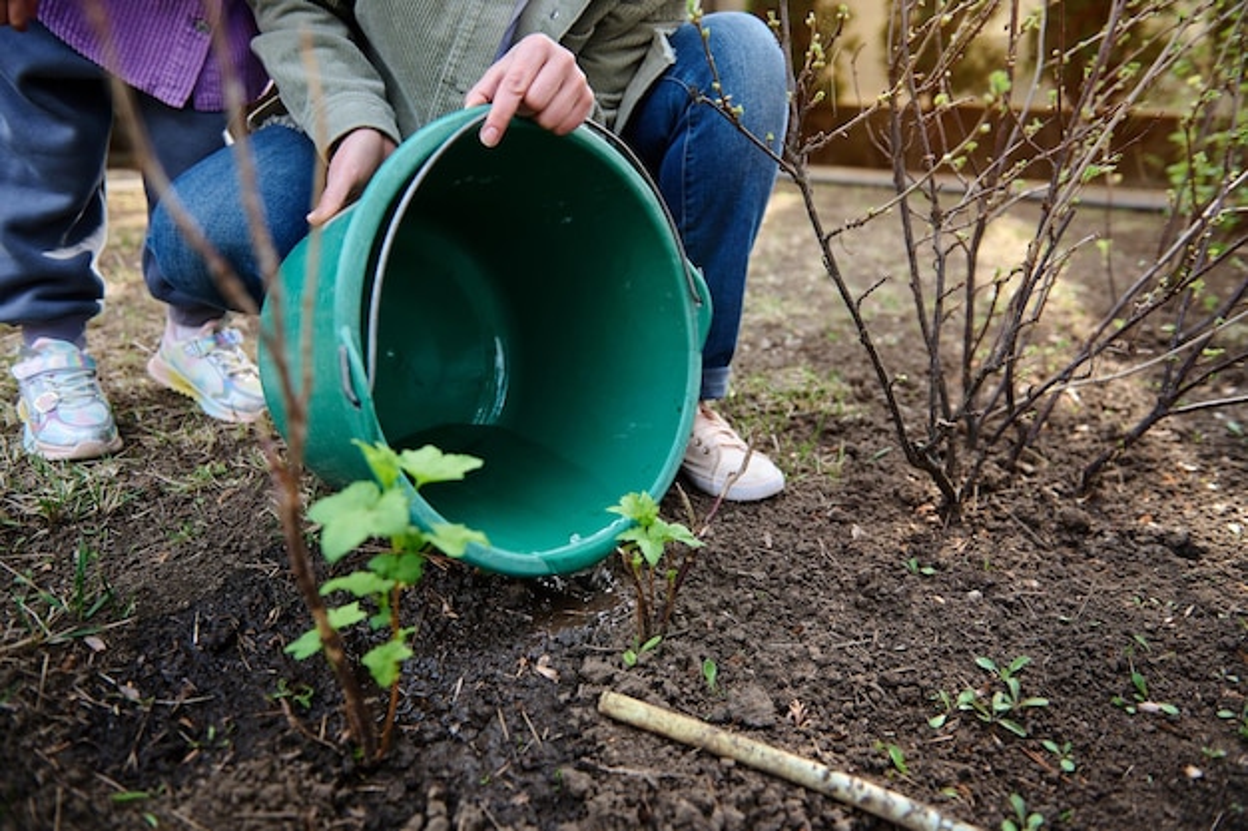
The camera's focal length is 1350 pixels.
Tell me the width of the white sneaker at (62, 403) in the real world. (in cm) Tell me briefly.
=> Probably around 6.6 cm.
